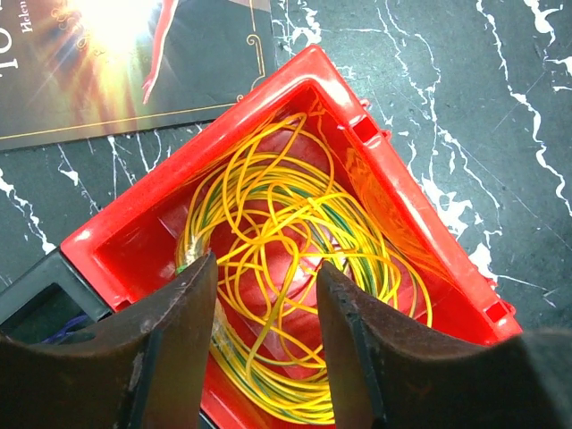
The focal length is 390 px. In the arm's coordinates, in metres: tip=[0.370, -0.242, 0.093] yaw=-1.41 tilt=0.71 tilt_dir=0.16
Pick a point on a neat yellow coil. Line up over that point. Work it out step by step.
Neat yellow coil: pixel (312, 209)
Spot straight below the gripper: (264, 234)
Offset right in the image: about 0.025 m
Offset up in the image: about 0.013 m
Image right, in the arm's axes = (cos(yaw), sin(yaw)) = (cos(-1.41), sin(-1.41)) = (0.160, -0.987)
Image up, in the arm's axes = (-sin(yaw), cos(yaw)) = (0.987, 0.160)
Move = offset right * image right + offset up * image up = 0.025 * (0.160, -0.987) + 0.013 * (0.987, 0.160) = (0.017, -0.023) m
New position = tip + move = (0.370, -0.242) + (0.017, -0.023) = (0.387, -0.265) m
Length of the move = sqrt(0.017^2 + (-0.023)^2) = 0.029 m
Already lined up (within 0.02 m)? 0.029 >= 0.02, so no
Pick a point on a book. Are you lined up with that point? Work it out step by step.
Book: pixel (28, 73)
Spot straight below the gripper: (264, 234)
Offset right in the image: about -0.123 m
Offset up in the image: about 0.084 m
Image right, in the arm's axes = (cos(yaw), sin(yaw)) = (cos(-1.41), sin(-1.41)) = (0.160, -0.987)
Image up, in the arm's axes = (-sin(yaw), cos(yaw)) = (0.987, 0.160)
Move = offset right * image right + offset up * image up = -0.123 * (0.160, -0.987) + 0.084 * (0.987, 0.160) = (0.063, 0.135) m
New position = tip + move = (0.370, -0.242) + (0.063, 0.135) = (0.433, -0.107) m
Length of the move = sqrt(0.063^2 + 0.135^2) = 0.149 m
Lined up (within 0.02 m)? 0.149 >= 0.02, so no
